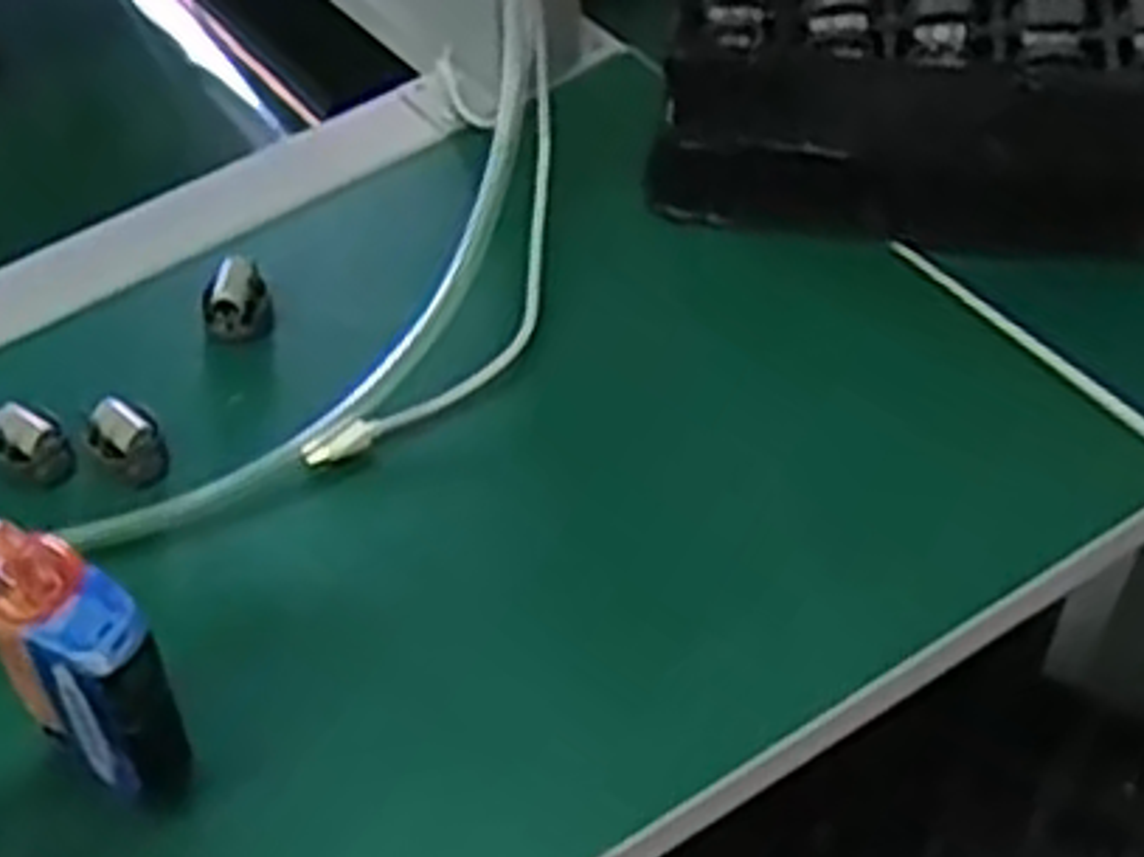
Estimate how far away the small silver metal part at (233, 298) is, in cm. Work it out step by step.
Opposite edges: (237, 254), (237, 343)
Physical span ~ 3.3 cm
Apparent span = 343 - 254 = 89 px
Focal length ~ 1600 px
Distance = focal length * physical span / apparent span = 1600 * 3.3 / 89 = 59.3 cm
